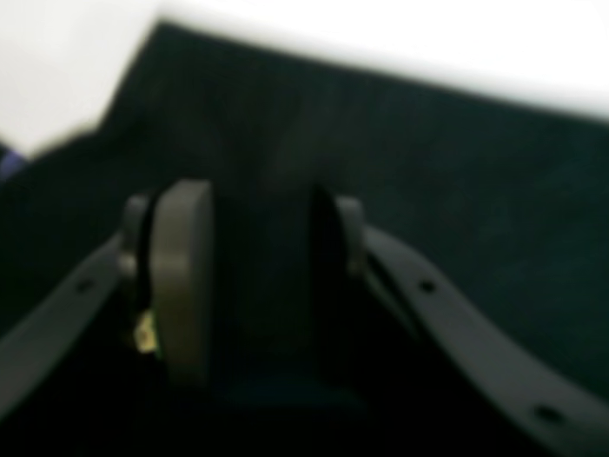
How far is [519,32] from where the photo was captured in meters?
0.192

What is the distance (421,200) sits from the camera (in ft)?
0.564

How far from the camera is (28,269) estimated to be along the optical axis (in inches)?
6.33

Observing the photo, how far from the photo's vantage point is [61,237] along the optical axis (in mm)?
162

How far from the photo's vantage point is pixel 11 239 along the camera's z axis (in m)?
0.161

